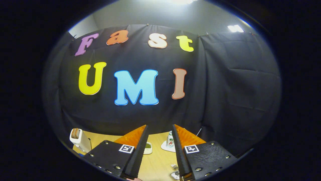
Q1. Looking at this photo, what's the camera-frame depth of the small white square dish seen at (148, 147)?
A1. 49.1 centimeters

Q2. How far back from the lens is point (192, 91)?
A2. 84.3 centimeters

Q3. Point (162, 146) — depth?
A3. 53.5 centimeters

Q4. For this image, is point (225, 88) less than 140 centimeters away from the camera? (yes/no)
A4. yes

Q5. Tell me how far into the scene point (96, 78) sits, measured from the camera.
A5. 47.4 centimeters

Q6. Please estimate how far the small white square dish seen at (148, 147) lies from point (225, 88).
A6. 92.1 centimeters

